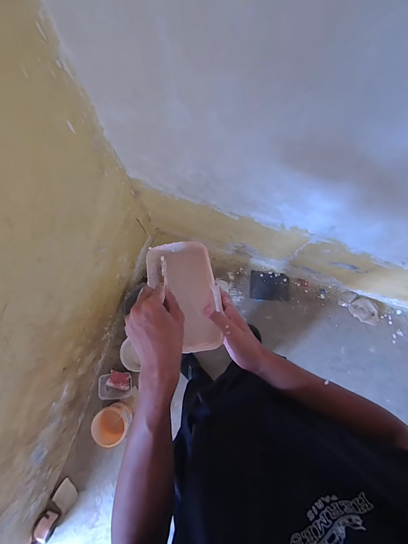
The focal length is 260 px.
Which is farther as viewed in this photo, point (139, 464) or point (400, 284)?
point (400, 284)

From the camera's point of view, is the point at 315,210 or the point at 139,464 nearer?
the point at 139,464

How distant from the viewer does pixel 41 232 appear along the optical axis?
67.4cm

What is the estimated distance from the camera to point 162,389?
337 mm

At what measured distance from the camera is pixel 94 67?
0.599m

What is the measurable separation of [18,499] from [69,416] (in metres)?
0.304

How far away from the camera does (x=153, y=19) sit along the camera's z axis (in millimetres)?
503

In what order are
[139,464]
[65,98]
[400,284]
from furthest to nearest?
[400,284], [65,98], [139,464]

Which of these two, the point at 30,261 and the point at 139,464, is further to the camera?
the point at 30,261

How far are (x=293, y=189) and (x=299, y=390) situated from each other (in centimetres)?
57.8

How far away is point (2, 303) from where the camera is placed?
61.9cm

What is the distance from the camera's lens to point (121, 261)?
1245 millimetres

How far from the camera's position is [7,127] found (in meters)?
0.494

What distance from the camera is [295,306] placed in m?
1.521

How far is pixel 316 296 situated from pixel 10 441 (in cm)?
151.4

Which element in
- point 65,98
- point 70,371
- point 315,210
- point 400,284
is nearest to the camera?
point 65,98

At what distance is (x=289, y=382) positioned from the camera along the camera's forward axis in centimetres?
41.8

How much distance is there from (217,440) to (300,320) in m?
1.201

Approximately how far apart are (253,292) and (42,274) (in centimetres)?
111.4

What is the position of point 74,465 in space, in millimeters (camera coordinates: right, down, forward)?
(-675, 1014, 1375)

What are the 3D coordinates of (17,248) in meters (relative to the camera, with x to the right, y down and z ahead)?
(-0.432, -0.055, 0.608)

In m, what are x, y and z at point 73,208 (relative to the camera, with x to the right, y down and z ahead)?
(-0.381, -0.185, 0.765)

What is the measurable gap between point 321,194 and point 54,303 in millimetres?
865
